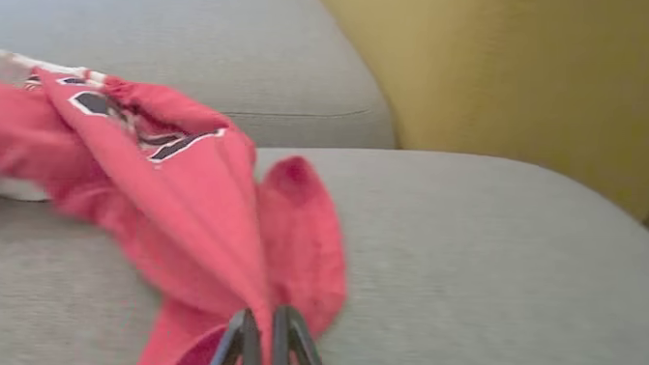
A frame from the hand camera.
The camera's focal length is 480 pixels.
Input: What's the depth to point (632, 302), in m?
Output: 0.259 meters
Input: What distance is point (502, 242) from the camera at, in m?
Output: 0.284 meters
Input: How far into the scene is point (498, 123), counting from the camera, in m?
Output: 0.498 meters
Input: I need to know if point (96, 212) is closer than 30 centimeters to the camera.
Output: yes
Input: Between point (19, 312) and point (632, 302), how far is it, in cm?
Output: 29.5 centimeters
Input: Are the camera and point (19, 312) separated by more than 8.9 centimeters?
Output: yes
